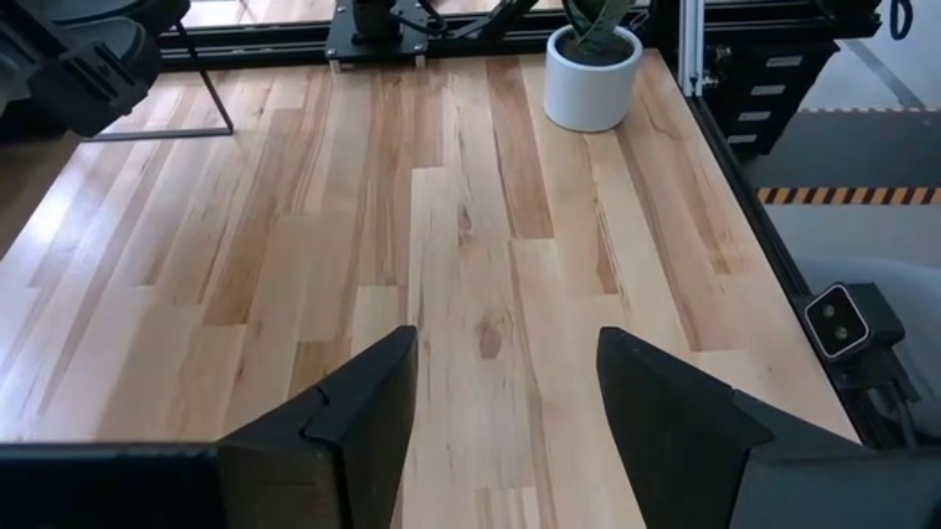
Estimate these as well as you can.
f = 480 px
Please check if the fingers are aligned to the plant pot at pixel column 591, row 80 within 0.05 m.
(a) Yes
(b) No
(b)
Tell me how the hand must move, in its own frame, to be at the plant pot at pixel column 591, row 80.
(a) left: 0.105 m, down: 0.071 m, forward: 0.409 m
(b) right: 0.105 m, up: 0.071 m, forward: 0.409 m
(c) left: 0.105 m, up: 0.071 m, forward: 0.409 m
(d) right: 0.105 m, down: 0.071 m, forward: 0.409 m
(b)
